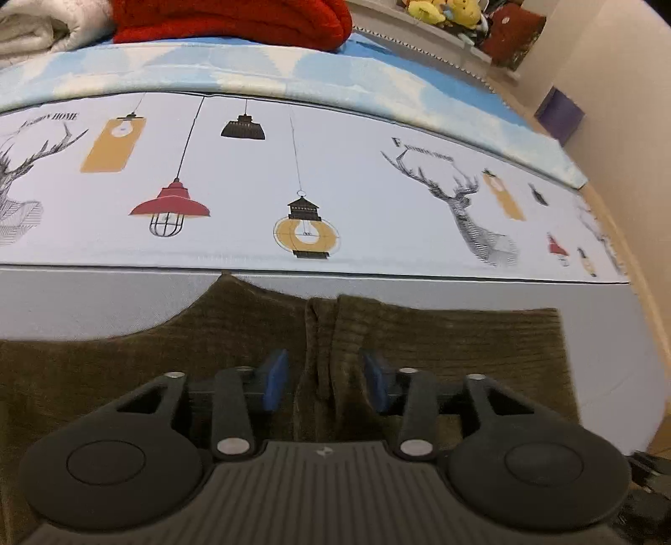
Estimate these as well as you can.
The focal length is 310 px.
For this image, determine the depth of the spot at pixel (204, 237). -> about 258 mm
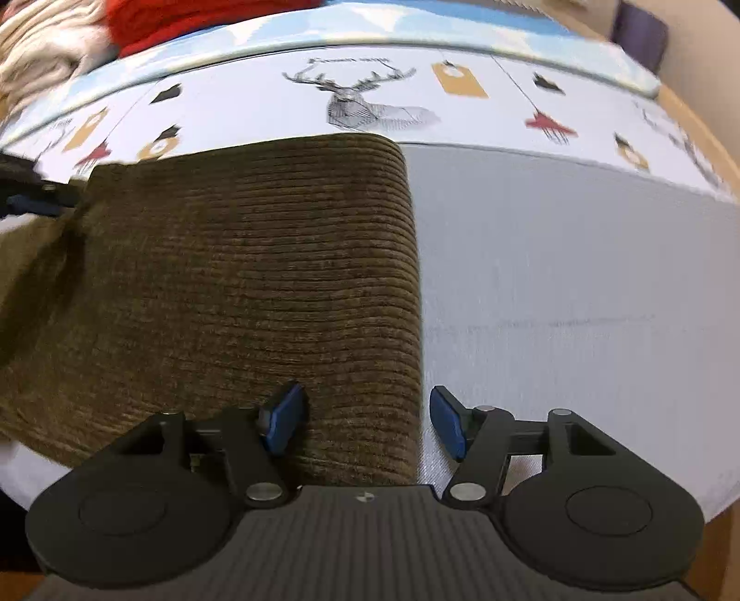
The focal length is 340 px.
For this image, determine the depth of the spot at pixel (112, 322). -> about 183 mm
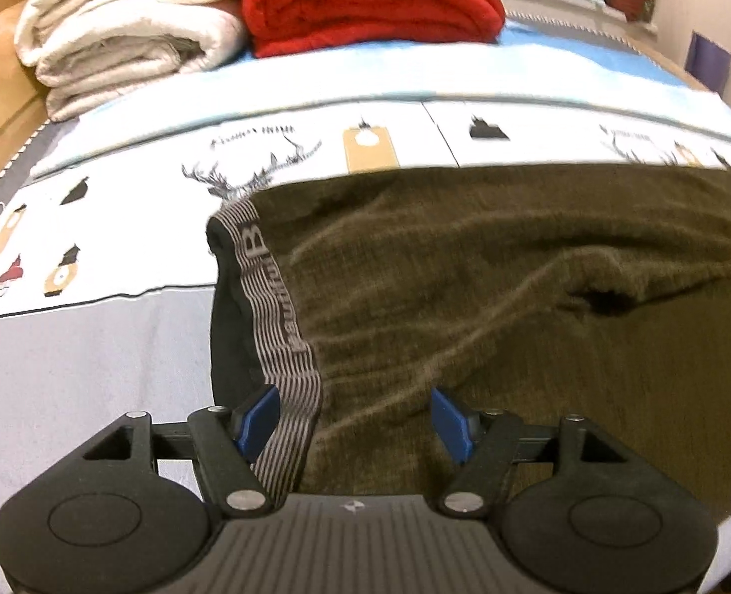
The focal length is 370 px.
For this image, determine the depth of the spot at pixel (152, 252). -> about 343 mm
